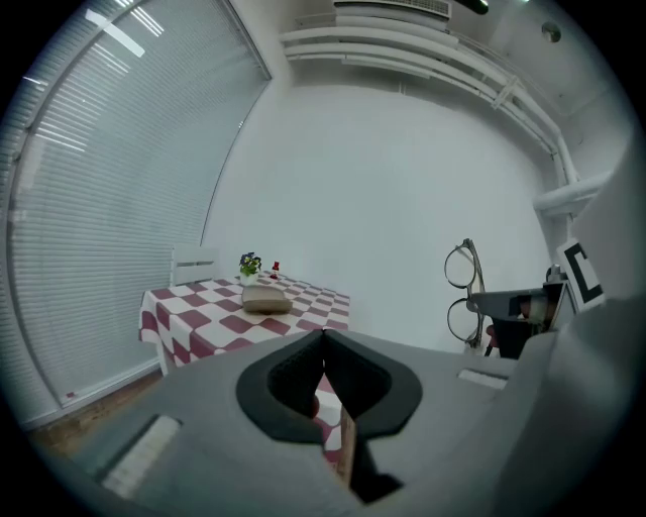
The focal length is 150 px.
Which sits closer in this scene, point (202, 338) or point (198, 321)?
point (202, 338)

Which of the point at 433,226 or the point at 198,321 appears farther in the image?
the point at 433,226

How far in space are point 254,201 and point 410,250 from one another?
1195 mm

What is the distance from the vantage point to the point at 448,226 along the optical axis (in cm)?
88.9

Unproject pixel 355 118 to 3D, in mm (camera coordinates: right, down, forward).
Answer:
(271, -1146, 987)

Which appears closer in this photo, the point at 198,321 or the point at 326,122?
the point at 198,321

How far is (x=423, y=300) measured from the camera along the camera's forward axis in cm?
92.0

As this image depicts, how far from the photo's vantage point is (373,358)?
6.5 centimetres

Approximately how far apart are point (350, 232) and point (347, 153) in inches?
23.72

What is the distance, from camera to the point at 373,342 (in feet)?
0.271

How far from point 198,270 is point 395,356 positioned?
117.3 centimetres

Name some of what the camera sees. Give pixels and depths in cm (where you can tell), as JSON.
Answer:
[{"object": "case", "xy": [264, 297], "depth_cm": 47.6}, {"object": "glasses", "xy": [460, 268]}]

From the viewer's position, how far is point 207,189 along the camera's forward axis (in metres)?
0.811

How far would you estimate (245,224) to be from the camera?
1.112 meters

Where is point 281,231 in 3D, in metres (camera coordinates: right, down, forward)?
(-0.302, -0.184, 1.070)

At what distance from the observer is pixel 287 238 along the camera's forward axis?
41.86 inches

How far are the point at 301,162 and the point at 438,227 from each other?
110.8 centimetres

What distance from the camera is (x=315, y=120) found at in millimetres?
1037
